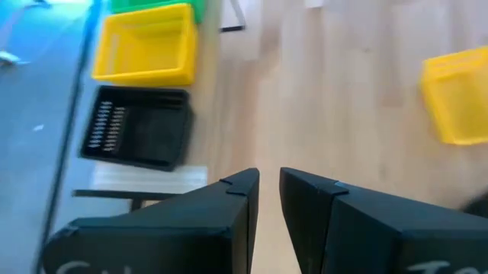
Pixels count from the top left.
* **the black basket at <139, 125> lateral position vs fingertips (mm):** left 187
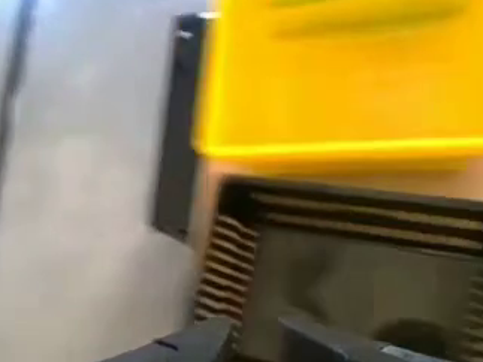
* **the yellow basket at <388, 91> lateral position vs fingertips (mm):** right 100
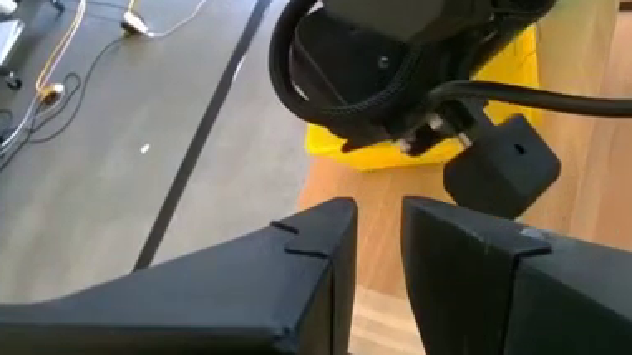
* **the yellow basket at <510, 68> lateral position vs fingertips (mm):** right 117
